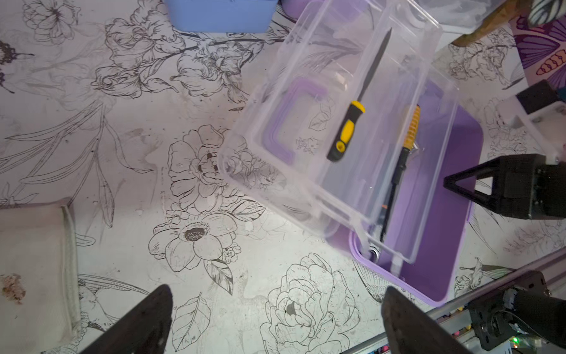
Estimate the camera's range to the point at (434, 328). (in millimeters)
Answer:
The camera is 69 mm from the point at (434, 328).
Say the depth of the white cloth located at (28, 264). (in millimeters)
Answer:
201 mm or so.
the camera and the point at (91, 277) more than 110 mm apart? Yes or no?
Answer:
yes
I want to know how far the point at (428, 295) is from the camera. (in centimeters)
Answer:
Its depth is about 26.0 cm.
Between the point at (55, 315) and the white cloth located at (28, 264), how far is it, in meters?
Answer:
0.053 m or so.
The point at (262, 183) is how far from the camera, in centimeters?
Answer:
About 29.0 cm.
